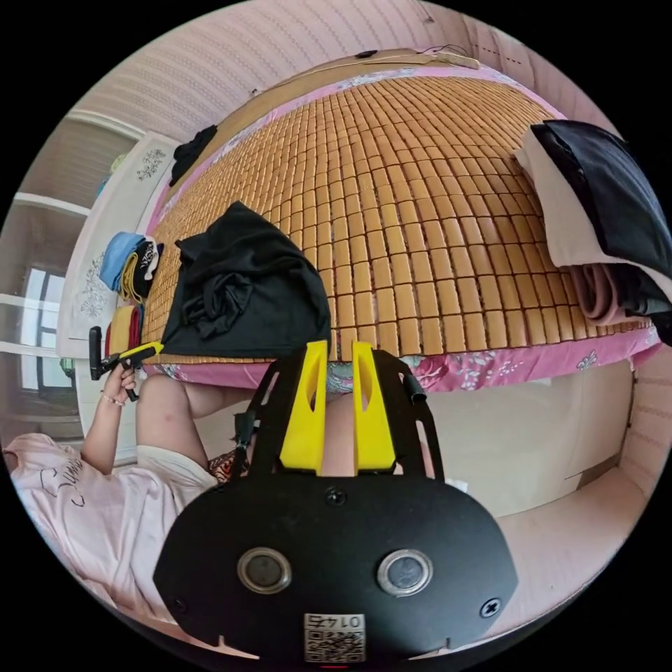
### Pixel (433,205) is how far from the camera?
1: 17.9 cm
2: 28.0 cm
1

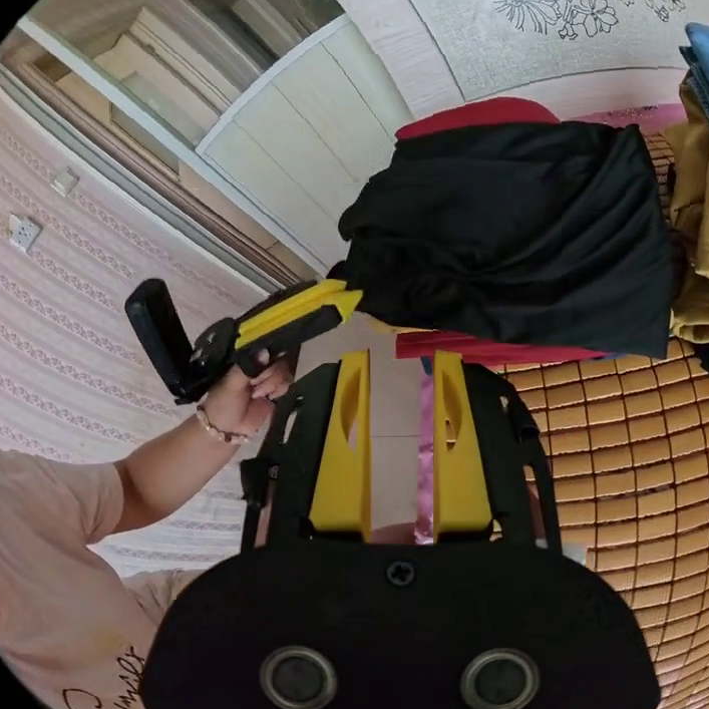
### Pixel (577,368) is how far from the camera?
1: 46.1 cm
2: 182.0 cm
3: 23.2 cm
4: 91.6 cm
3

